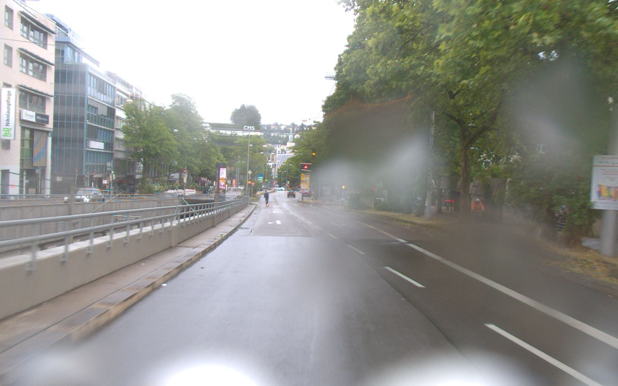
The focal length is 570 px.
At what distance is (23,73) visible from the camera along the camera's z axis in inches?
2047

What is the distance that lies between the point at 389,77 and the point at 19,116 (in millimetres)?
42689

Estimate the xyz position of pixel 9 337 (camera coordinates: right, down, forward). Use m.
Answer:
(-2.85, 1.32, 5.47)

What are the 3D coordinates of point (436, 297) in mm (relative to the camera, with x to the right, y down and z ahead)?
(1973, 1552, 8850)

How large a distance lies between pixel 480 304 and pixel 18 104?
51.3m

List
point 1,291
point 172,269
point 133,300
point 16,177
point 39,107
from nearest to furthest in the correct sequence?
1. point 1,291
2. point 133,300
3. point 172,269
4. point 16,177
5. point 39,107

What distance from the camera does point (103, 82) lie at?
78235mm

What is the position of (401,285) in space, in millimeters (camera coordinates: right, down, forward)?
(1653, 1588, 10250)

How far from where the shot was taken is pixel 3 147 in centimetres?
4744

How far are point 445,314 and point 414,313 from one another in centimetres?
40

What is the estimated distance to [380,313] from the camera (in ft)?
25.1

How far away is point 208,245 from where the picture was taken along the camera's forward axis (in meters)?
16.4

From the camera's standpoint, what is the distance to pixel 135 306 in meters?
7.94

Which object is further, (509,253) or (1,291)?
(509,253)

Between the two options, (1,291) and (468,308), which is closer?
(1,291)

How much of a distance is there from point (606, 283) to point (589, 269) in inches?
53.2

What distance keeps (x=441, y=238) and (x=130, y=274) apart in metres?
15.6

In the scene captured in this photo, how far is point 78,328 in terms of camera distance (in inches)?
235

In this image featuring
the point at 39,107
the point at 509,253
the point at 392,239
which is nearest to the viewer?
the point at 509,253

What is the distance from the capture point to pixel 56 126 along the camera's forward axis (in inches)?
2780

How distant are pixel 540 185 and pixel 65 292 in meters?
12.1

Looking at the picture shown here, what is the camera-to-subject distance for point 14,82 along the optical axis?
49398 millimetres

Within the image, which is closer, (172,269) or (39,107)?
(172,269)
